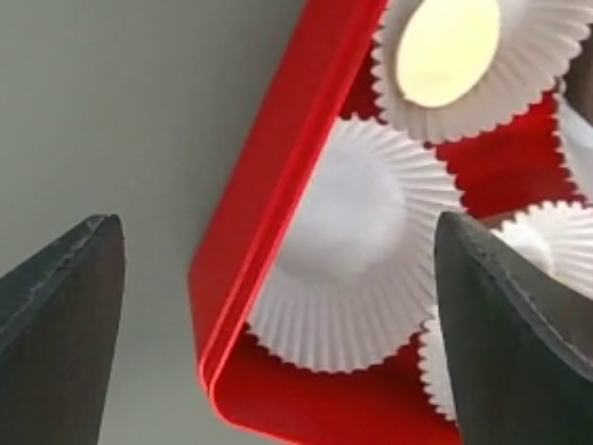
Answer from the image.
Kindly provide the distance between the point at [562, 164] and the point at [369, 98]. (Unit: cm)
I get 6cm.
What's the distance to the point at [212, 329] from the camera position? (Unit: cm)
22cm.
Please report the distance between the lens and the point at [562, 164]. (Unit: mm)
I'd estimate 254mm.
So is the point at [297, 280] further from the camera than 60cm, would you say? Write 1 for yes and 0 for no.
0
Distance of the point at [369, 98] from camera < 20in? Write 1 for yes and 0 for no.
1
